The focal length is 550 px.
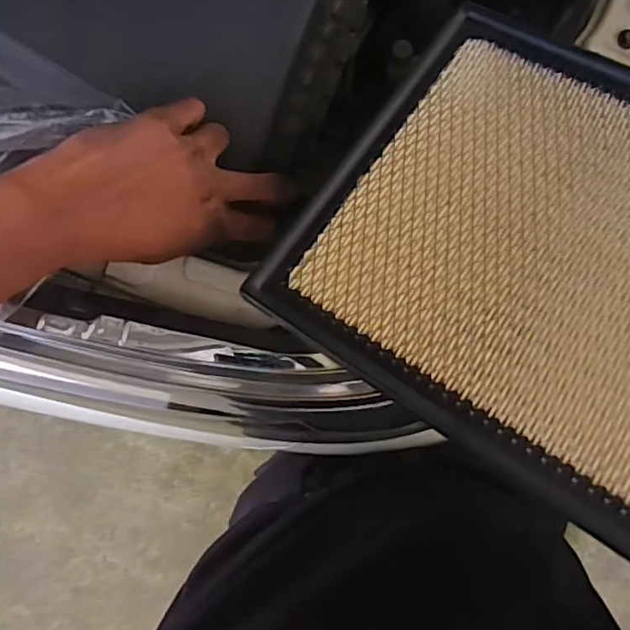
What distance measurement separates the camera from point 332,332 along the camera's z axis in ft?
0.975

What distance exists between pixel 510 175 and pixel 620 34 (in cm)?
20.5

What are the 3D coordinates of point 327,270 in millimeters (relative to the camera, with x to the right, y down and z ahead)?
(9, -27, 310)

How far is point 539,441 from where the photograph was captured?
0.865ft

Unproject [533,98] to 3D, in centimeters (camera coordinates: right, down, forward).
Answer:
(13.3, -13.2, 31.9)

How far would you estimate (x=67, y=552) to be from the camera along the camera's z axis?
1495 millimetres

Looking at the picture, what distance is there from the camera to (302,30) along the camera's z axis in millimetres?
384

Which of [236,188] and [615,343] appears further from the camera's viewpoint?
[236,188]

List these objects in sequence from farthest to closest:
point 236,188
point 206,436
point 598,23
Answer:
point 206,436 → point 598,23 → point 236,188

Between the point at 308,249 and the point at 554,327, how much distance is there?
5.51 inches

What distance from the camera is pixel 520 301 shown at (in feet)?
0.936

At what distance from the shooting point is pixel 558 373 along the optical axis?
272mm

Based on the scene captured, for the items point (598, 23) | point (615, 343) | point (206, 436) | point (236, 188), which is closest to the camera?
point (615, 343)

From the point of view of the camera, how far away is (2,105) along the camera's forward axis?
30.0cm

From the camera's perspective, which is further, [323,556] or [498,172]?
[323,556]

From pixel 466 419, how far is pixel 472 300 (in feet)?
0.209

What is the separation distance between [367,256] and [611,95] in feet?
0.574

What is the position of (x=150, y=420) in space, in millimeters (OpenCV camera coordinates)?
(-137, 88, 483)

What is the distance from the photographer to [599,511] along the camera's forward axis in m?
0.249

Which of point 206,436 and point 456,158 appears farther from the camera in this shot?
point 206,436

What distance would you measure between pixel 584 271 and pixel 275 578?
26.2 centimetres

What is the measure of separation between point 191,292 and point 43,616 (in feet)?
4.837

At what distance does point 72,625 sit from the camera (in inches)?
59.19
